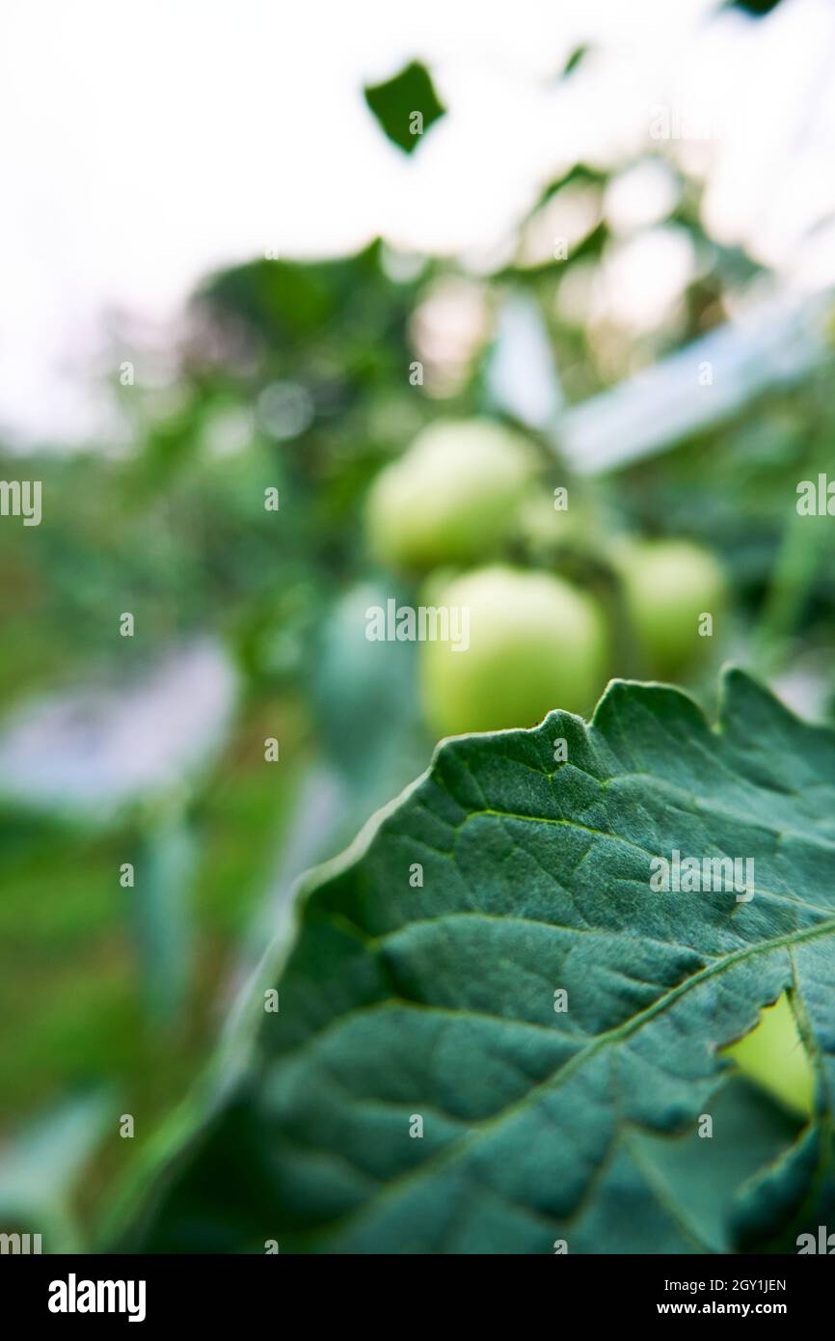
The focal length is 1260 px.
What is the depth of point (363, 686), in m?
0.45
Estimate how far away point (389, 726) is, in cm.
44.5
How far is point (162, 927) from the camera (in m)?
0.52
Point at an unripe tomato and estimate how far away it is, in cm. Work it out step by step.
Pixel: (514, 652)
Opposite edges: (422, 698), (598, 609)
Size in the image = √((598 - 422)² + (698 - 609)²) = 197 px
True size ≈ 5.8 cm
Depth = focal length · true size / size in the image = 1260 · 5.8 / 197 = 37.1 cm
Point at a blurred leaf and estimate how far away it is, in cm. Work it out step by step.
Pixel: (164, 914)
Opposite edges: (161, 1024), (175, 804)
Size in the image = √((175 - 161)² + (1024 - 804)²) = 220 px
True size ≈ 9.1 cm
Depth = focal length · true size / size in the image = 1260 · 9.1 / 220 = 52.1 cm
